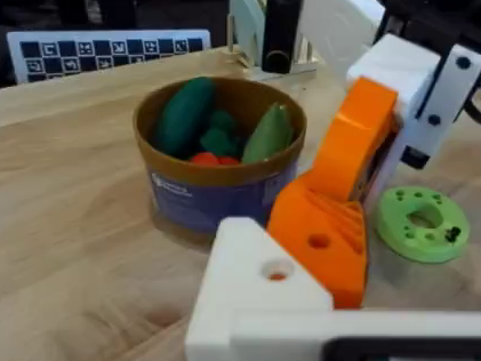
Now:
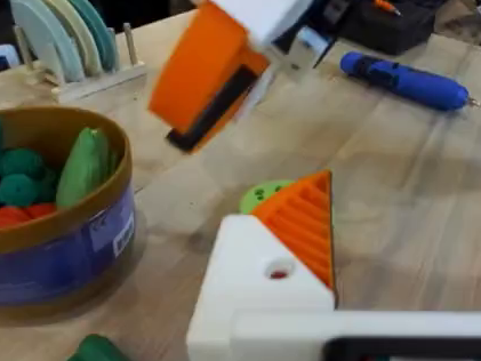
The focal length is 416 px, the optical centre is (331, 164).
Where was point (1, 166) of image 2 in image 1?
[209, 120]
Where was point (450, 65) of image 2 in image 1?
out of view
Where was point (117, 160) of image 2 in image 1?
[293, 135]
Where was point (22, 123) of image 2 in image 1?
[228, 91]
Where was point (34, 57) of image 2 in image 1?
[235, 41]
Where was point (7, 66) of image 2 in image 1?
[201, 47]
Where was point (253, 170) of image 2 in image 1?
[394, 173]
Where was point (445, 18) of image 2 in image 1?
out of view
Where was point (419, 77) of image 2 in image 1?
out of view
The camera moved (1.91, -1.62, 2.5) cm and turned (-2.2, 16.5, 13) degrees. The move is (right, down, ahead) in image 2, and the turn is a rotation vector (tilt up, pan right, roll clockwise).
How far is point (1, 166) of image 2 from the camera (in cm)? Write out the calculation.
In image 1: (209, 120)
Lens distortion: small
Corrected for the turn = (209, 120) rotated by (2.2, -16.5, -13) degrees = (52, 144)
Shift in x = 52 - 1 = 51 px
Pixels from centre = 52 - 331 = -279 px
Depth = (focal length · move right - pixels from centre · move ahead) / shift = (416 · 1.91 - (-279) · 2.5) / 51 = (794.56 - (-697.5)) / 51 = 1492.06 / 51 = 29.3 cm
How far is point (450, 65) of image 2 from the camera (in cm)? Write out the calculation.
In image 1: out of view, so can't triangulate
Estimated depth ≈ 78.6 cm
